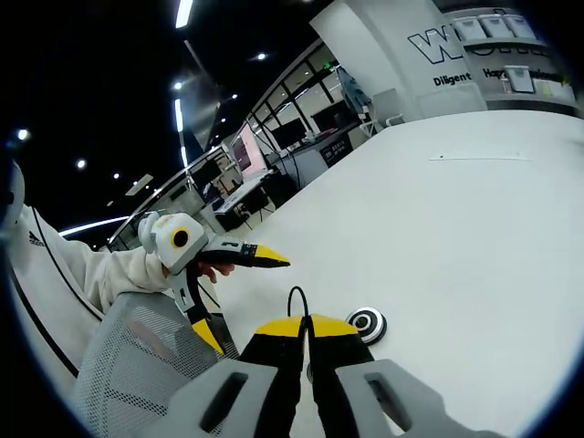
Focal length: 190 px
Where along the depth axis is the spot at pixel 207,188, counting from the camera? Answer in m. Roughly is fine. ~3.43m
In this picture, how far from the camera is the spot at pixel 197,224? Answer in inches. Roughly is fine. ~9in
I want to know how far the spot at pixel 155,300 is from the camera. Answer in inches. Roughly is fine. ~10in
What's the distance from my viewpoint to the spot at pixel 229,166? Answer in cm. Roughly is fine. ~400cm
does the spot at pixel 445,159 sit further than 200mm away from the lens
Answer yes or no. yes
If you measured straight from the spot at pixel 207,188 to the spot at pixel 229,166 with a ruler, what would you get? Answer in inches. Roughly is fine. ~33in
